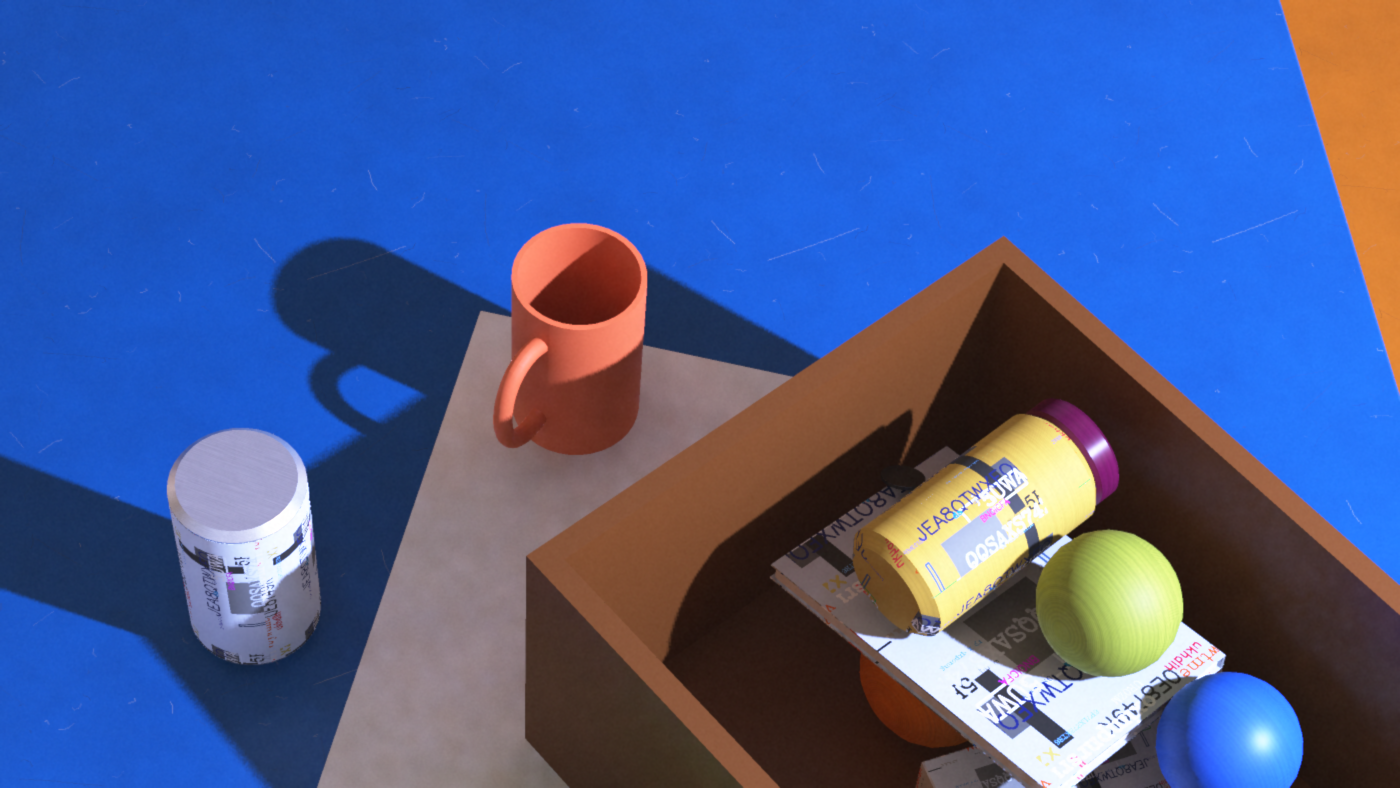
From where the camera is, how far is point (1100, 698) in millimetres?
1257

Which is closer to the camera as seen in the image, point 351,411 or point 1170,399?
point 1170,399

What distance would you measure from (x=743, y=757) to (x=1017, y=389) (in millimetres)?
305

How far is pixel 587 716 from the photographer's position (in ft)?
4.12

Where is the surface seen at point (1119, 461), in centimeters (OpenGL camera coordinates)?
(20.7, -3.3, -133.3)

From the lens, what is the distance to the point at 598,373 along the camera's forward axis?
139.0cm

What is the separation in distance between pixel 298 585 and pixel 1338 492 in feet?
1.84

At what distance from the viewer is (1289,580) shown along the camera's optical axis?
50.00 inches

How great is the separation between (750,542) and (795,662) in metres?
0.08

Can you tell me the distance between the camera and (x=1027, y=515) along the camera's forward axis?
4.127 feet

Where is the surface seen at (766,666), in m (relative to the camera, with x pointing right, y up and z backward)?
(0.034, -0.139, -1.373)

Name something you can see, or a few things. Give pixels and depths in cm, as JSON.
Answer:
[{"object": "jar", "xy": [984, 516], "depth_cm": 125.0}, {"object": "coin", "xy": [902, 477], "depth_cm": 134.6}]

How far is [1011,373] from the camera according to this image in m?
1.37

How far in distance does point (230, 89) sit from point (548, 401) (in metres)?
0.32

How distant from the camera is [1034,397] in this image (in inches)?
53.71

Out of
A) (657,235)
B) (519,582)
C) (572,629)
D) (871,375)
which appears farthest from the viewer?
(657,235)

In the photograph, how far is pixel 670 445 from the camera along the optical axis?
4.769 feet
